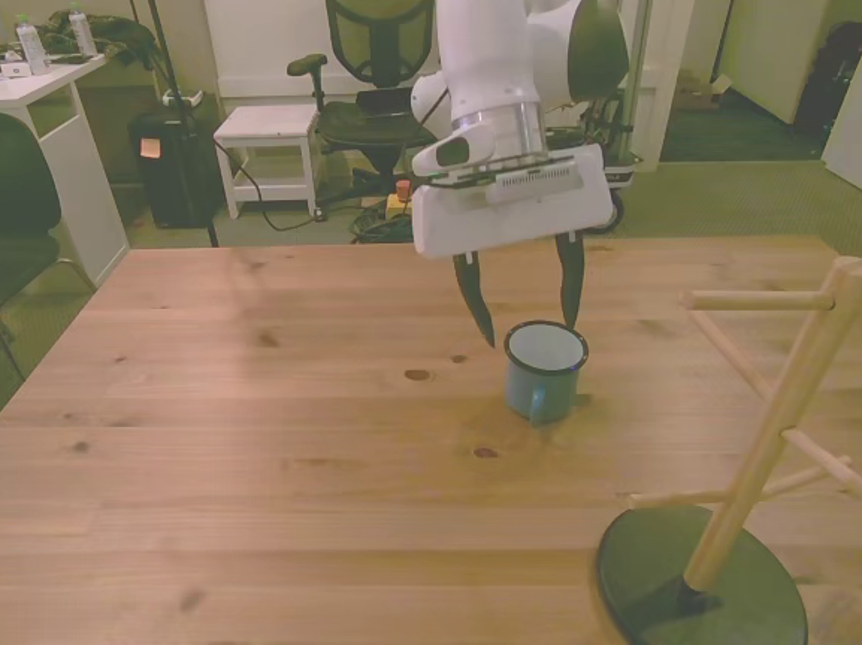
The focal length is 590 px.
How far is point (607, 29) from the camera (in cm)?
56.2
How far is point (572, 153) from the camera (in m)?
0.573
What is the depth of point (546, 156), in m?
0.569
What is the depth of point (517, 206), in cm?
56.8
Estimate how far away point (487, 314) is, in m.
0.580
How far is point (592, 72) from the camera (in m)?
0.576
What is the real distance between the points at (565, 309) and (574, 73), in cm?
23.6
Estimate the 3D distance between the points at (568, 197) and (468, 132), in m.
0.123
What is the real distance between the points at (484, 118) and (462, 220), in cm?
9.5
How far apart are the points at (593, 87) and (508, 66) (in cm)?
11.4
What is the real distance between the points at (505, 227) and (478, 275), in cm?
5.3
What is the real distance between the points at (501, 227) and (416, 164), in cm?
10.2
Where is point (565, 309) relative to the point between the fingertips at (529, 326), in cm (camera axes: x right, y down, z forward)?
3.8, -1.7, 0.3
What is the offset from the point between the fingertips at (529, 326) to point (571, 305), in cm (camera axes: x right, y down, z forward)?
4.1, -2.2, -0.7
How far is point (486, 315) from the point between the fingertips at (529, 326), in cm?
5.3
